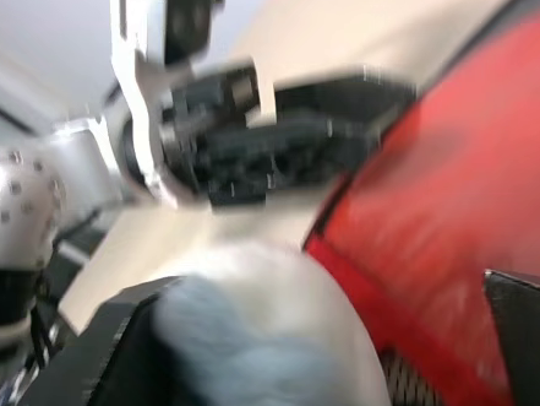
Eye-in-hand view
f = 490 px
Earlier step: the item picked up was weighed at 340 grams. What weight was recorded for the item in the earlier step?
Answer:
The recorded weight was 340 grams.
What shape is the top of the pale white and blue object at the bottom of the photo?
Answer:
Its top is rounded, like a dome.
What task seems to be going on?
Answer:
A robot seems to be handling items around a red bag-like object, though the blur makes the exact task unclear.
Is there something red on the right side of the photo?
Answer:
Yes, there is a large red item on the right side.
Which is the far one, the spot seen at 262,388 or the spot at 94,194? Answer in a sentence.
Answer:
The spot at 94,194 is deeper.
